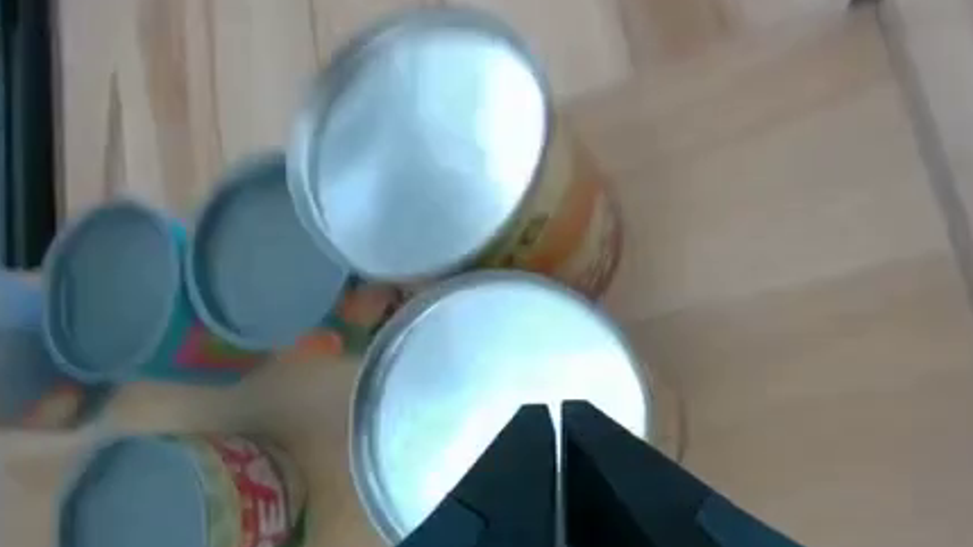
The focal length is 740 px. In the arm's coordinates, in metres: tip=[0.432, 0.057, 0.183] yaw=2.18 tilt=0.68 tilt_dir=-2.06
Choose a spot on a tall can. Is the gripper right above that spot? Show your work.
Tall can: pixel (447, 184)
Spot straight below the gripper: (681, 466)
Error right in the picture ~ -0.033 m
Error up in the picture ~ 0.061 m
Picture right, in the arm's axes = (cos(yaw), sin(yaw)) = (cos(2.18), sin(2.18)) = (-0.572, 0.820)
Picture up, in the arm's axes = (-sin(yaw), cos(yaw)) = (-0.820, -0.572)
Move = error right * picture right + error up * picture up = -0.033 * (-0.572, 0.820) + 0.061 * (-0.820, -0.572) = (-0.031, -0.062) m
Target = tip + move = (0.432, 0.057) + (-0.031, -0.062) = (0.401, -0.005) m
Distance to move = sqrt((-0.031)**2 + (-0.062)**2) = 0.069 m
Lined up (within 0.02 m)? 0.069 >= 0.02, so no
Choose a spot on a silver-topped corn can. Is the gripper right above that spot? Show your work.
Silver-topped corn can: pixel (282, 300)
Spot straight below the gripper: (681, 466)
Error right in the picture ~ -0.107 m
Error up in the picture ~ 0.051 m
Picture right, in the arm's axes = (cos(yaw), sin(yaw)) = (cos(2.18), sin(2.18)) = (-0.572, 0.820)
Picture up, in the arm's axes = (-sin(yaw), cos(yaw)) = (-0.820, -0.572)
Move = error right * picture right + error up * picture up = -0.107 * (-0.572, 0.820) + 0.051 * (-0.820, -0.572) = (0.019, -0.117) m
Target = tip + move = (0.432, 0.057) + (0.019, -0.117) = (0.451, -0.060) m
Distance to move = sqrt(0.019**2 + (-0.117)**2) = 0.119 m
Lined up (within 0.02 m)? 0.119 >= 0.02, so no
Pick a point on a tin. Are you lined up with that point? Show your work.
Tin: pixel (182, 507)
Spot straight below the gripper: (681, 466)
Error right in the picture ~ -0.144 m
Error up in the picture ~ -0.013 m
Picture right, in the arm's axes = (cos(yaw), sin(yaw)) = (cos(2.18), sin(2.18)) = (-0.572, 0.820)
Picture up, in the arm's axes = (-sin(yaw), cos(yaw)) = (-0.820, -0.572)
Move = error right * picture right + error up * picture up = -0.144 * (-0.572, 0.820) + (-0.013) * (-0.820, -0.572) = (0.093, -0.111) m
Target = tip + move = (0.432, 0.057) + (0.093, -0.111) = (0.525, -0.054) m
Distance to move = sqrt(0.093**2 + (-0.111)**2) = 0.145 m
Lined up (within 0.02 m)? 0.145 >= 0.02, so no
